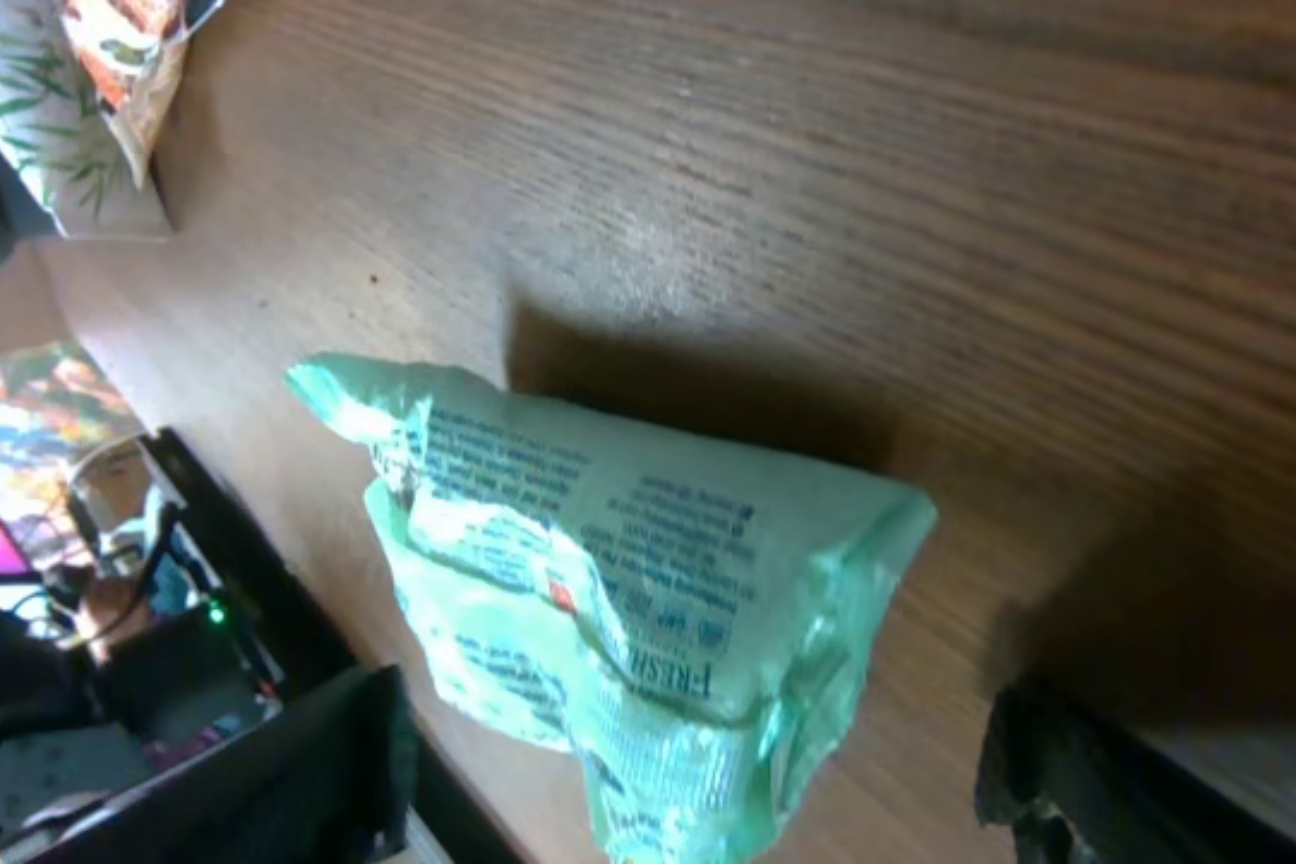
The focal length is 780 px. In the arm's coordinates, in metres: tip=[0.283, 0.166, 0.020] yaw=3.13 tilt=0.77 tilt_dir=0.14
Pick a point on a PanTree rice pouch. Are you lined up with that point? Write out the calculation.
PanTree rice pouch: pixel (649, 567)
Where the gripper would land if it went straight down: (685, 715)
Gap right in the picture ~ -0.008 m
Gap up in the picture ~ 0.016 m
Picture right, in the arm's axes = (cos(yaw), sin(yaw)) = (cos(3.13), sin(3.13)) = (-1.000, 0.012)
Picture up, in the arm's axes = (-sin(yaw), cos(yaw)) = (-0.012, -1.000)
Move = gap right * picture right + gap up * picture up = -0.008 * (-1.000, 0.012) + 0.016 * (-0.012, -1.000) = (0.008, -0.016) m
New position = tip + move = (0.283, 0.166) + (0.008, -0.016) = (0.291, 0.150) m
Length of the move = sqrt(0.008**2 + (-0.016)**2) = 0.018 m
Lined up (within 0.02 m)? 0.018 < 0.02, so yes
